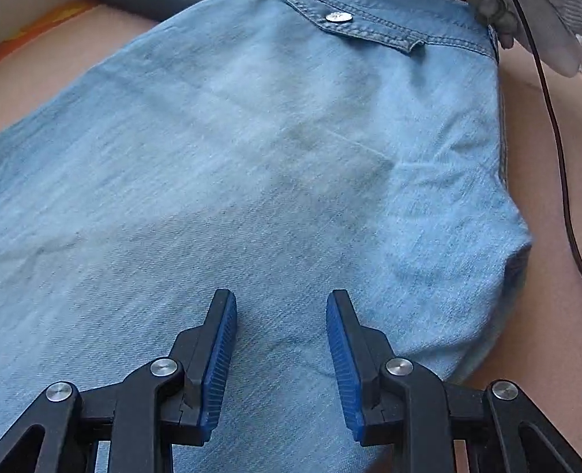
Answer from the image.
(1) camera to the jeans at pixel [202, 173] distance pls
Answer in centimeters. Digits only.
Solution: 14.5
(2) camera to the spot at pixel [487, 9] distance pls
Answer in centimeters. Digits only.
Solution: 18.8
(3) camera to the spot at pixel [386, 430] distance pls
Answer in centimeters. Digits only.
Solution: 6.4
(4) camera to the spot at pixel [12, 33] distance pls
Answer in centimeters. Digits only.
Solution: 28.1
